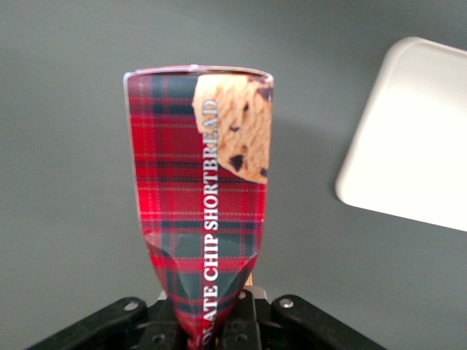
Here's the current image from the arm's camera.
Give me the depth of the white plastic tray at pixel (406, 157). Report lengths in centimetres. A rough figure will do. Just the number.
47
